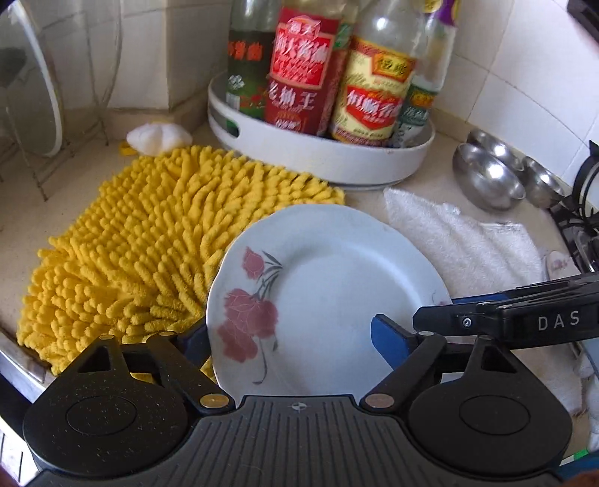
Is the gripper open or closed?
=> Open, around a plate
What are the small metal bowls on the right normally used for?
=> They are normally used for holding or mixing small amounts of food or sauce.
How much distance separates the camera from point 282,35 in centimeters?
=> Looks like 15.8 centimeters.
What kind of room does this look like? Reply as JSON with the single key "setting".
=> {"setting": "kitchen"}
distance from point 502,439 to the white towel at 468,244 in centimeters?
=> About 27.4 centimeters.
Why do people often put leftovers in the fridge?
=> The cold slows the growth of germs, so the food stays safe to eat for longer.
